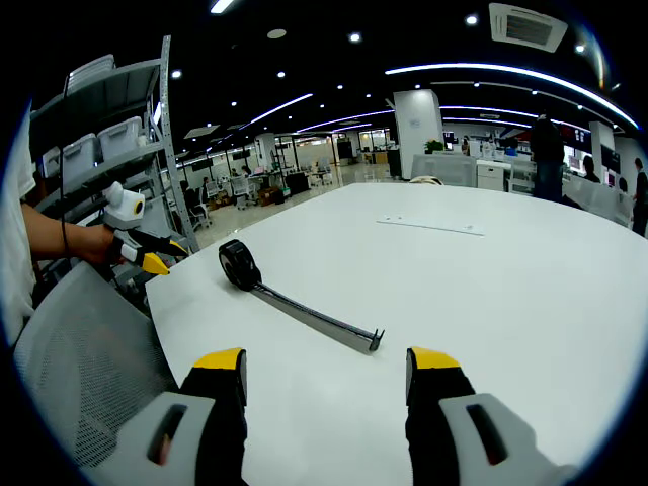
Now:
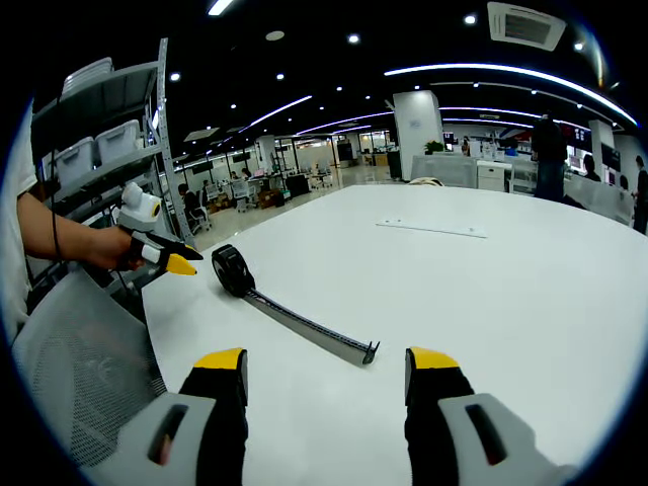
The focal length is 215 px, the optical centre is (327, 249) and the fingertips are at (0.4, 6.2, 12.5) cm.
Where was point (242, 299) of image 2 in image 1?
[249, 292]
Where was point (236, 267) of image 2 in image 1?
[244, 261]
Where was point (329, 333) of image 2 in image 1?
[335, 324]
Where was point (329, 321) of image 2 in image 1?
[334, 312]
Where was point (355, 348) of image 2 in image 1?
[361, 336]
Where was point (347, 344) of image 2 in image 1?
[353, 333]
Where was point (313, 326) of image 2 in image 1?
[319, 317]
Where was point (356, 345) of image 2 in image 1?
[362, 333]
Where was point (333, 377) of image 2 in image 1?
[336, 371]
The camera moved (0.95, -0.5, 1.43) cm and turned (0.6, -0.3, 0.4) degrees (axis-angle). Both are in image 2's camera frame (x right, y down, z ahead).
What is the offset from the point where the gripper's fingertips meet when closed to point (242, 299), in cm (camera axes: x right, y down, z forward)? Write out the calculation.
Match in image 1: (249, 292)
Lens distortion: small
Without the rotation = (249, 292) rotated by (-0.6, 0.3, -0.4) degrees = (250, 295)
Disparity in x = 250 − 242 = 8 px, too small to triangulate
Depth by eye ≈ 34.3 cm
Right of the camera ≈ -14.7 cm
Down from the camera ≈ 8.5 cm
From the fingertips = (right, down, depth) − fingertips = (-14.7, 8.5, 34.3) − (0.4, 6.2, 12.5) = (-15.1, 2.3, 21.8) cm
Would the fingertips close on that exact spot? no
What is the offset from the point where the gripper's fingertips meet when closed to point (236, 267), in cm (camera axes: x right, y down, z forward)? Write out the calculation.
Match in image 1: (244, 261)
Lens distortion: small
Without the rotation = (244, 261) rotated by (-0.6, 0.3, -0.4) degrees = (245, 264)
Disparity in x = 245 − 236 = 9 px, too small to triangulate
Depth by eye ≈ 33.9 cm
Right of the camera ≈ -15.4 cm
Down from the camera ≈ 3.0 cm
From the fingertips = (right, down, depth) − fingertips = (-15.4, 3.0, 33.9) − (0.4, 6.2, 12.5) = (-15.8, -3.2, 21.4) cm
Would the fingertips close on that exact spot? no
